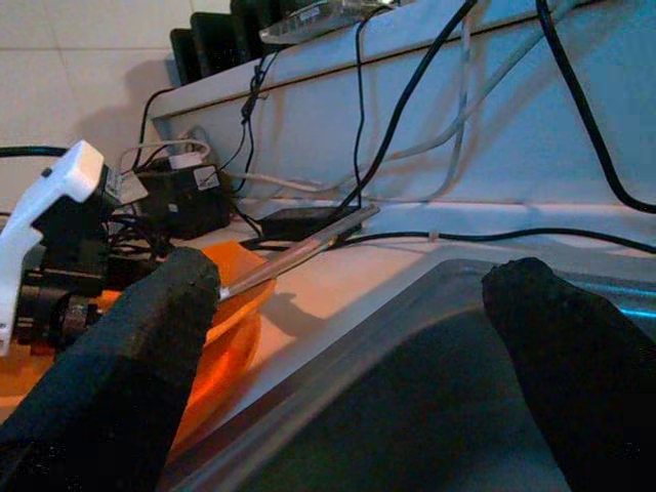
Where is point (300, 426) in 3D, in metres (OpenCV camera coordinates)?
(-0.015, 0.106, 0.232)

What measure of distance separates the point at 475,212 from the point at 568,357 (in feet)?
1.200

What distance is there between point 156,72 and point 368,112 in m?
0.534

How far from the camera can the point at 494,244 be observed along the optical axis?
401 millimetres

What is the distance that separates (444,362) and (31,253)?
0.880ft

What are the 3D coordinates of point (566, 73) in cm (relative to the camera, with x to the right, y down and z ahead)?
(15.3, -10.8, 25.9)

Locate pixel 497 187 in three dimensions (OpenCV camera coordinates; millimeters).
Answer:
(168, -54, 402)

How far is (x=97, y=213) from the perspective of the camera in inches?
7.56

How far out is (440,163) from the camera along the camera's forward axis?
16.90 inches

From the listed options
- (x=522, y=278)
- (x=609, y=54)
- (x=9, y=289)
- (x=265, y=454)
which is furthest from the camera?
(x=609, y=54)

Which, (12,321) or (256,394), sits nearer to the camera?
(12,321)

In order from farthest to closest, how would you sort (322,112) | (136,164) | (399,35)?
1. (136,164)
2. (322,112)
3. (399,35)

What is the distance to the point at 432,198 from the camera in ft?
1.491

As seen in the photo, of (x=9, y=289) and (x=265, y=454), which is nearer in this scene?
(x=9, y=289)

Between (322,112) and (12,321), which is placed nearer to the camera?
(12,321)

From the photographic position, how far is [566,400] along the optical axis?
0.073 m

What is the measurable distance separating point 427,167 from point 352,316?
0.199 meters

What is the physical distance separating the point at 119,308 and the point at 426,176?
1.343 feet

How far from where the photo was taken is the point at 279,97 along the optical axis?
0.552 meters

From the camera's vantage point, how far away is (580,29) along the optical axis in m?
0.304

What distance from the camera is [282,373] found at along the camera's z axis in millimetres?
271

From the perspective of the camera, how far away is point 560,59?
0.847 ft

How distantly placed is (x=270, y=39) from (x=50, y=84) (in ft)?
1.516
